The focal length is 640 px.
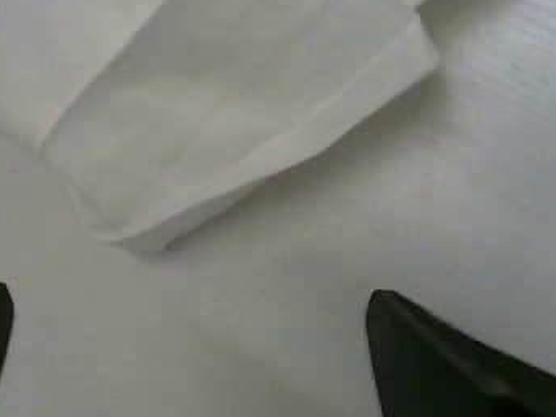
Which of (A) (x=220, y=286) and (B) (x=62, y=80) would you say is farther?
(A) (x=220, y=286)

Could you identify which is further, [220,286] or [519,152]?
[220,286]

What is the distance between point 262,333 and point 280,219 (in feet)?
0.182

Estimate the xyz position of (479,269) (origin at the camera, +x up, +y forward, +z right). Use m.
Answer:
(-0.025, 0.266, 0.081)

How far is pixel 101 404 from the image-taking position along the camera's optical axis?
335 millimetres

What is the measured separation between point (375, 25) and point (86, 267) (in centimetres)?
19.8

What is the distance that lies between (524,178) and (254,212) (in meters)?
0.116

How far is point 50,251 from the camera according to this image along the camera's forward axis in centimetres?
34.3

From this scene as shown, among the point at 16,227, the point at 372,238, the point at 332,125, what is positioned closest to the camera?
the point at 332,125

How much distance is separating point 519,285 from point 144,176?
6.24 inches

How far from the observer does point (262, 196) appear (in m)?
0.298

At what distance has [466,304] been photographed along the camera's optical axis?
0.878 feet

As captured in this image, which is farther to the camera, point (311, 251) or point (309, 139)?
point (311, 251)

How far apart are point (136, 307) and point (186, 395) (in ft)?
0.170

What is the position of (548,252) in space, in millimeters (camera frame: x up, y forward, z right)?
(-18, 257, 105)

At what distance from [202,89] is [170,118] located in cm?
1.8

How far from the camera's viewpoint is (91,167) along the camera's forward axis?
266 mm

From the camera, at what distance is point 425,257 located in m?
0.273

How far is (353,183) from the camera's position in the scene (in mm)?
282

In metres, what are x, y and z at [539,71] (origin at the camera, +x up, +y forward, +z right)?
(0.052, 0.256, 0.100)

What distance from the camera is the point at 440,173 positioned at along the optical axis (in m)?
0.270

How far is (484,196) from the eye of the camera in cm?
26.4

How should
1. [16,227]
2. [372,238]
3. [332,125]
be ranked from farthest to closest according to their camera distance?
[16,227]
[372,238]
[332,125]
